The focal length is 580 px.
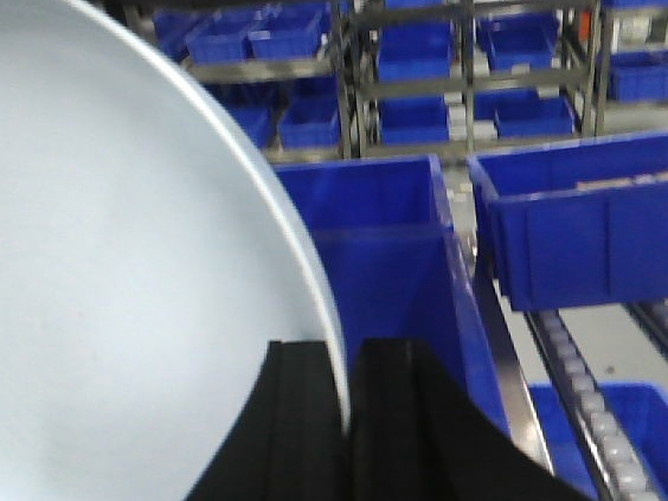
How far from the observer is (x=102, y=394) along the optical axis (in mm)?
171

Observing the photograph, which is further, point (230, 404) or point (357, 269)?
point (357, 269)

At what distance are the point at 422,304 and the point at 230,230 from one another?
0.546 m

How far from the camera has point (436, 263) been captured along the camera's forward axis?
0.646 meters

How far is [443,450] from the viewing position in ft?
0.270

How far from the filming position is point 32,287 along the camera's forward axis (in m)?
0.172

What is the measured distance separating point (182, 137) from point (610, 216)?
0.737m

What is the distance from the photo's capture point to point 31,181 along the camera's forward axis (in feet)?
0.542

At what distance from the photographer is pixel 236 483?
0.079 m

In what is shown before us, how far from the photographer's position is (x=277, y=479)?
0.082 meters

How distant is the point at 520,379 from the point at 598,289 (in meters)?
0.254

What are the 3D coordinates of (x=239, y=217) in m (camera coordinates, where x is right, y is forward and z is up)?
(-0.023, 0.140, 0.008)

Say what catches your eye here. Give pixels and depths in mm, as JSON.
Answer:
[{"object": "plate", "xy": [104, 289], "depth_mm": 165}]

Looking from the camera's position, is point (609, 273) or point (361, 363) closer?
point (361, 363)

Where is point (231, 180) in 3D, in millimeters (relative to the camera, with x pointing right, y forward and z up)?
(-24, 135, 16)

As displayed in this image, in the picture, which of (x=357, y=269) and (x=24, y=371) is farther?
(x=357, y=269)

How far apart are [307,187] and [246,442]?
3.059ft

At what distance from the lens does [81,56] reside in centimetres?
14.2
